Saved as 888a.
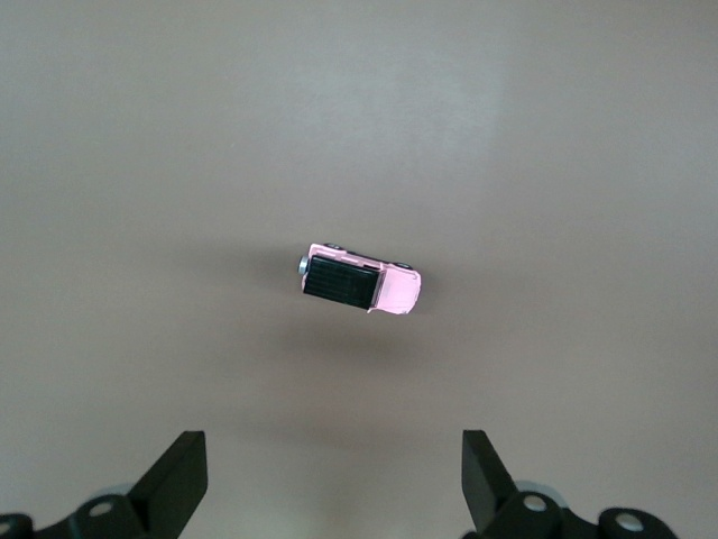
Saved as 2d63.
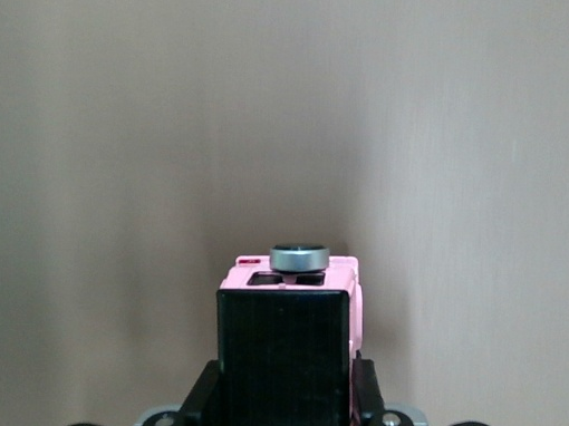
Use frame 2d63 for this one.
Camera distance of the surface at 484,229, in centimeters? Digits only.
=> 17.7
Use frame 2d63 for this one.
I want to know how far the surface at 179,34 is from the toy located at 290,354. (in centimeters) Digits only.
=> 14.1
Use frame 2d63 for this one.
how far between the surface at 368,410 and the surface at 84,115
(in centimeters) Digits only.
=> 16.7
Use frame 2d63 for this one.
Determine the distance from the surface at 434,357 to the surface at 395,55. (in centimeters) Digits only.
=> 13.0
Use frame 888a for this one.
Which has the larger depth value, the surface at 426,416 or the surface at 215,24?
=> surface at 426,416
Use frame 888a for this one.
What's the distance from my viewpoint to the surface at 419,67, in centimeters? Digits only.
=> 45.2
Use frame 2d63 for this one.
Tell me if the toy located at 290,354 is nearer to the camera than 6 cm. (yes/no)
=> No
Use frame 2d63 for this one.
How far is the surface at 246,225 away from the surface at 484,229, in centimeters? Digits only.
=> 10.2
